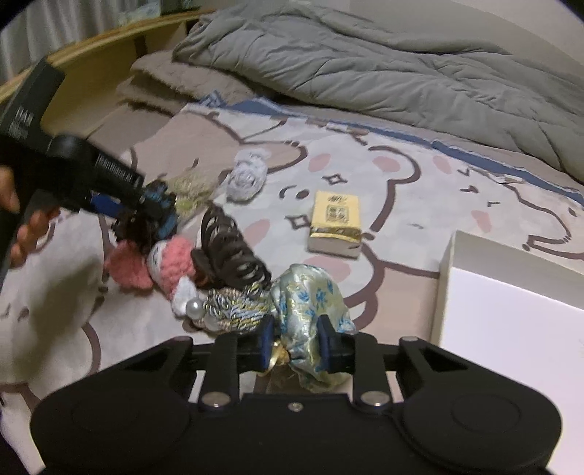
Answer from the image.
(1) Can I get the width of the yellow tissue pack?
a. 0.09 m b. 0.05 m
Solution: b
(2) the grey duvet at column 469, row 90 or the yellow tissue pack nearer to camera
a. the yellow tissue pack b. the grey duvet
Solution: a
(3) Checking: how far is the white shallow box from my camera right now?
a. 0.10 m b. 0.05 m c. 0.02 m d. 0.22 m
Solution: d
